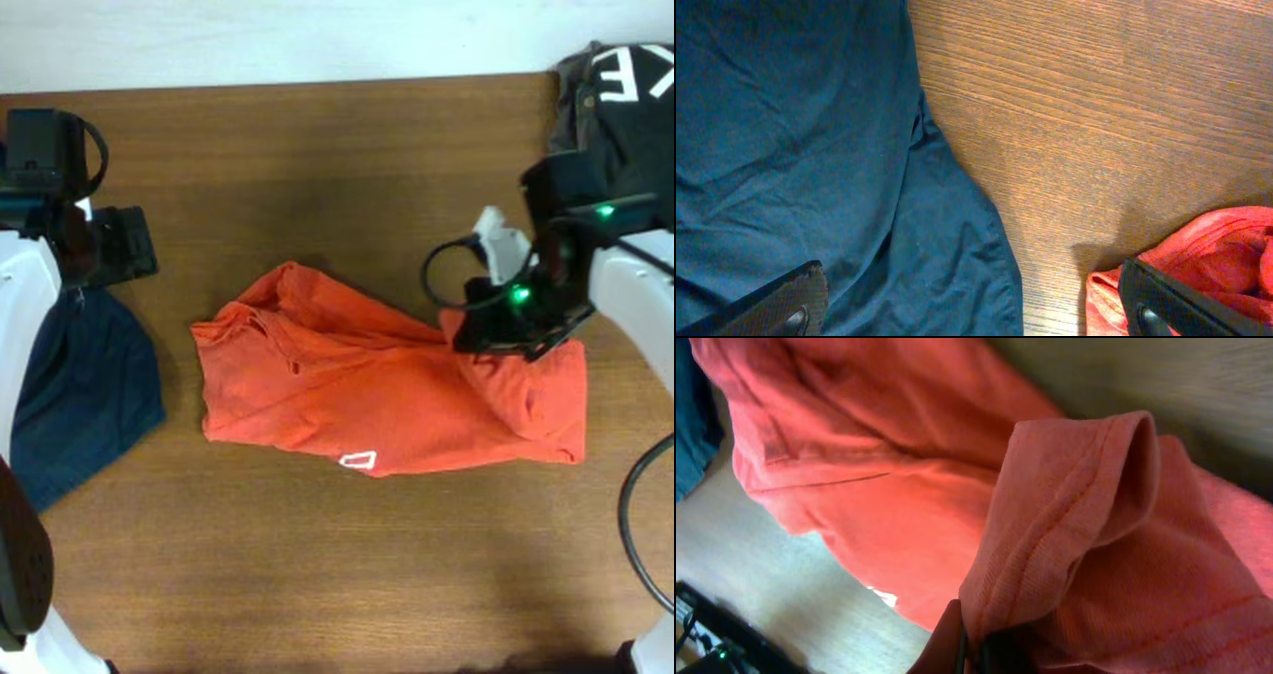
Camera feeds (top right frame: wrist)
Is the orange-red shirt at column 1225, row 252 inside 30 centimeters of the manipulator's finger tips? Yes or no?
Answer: yes
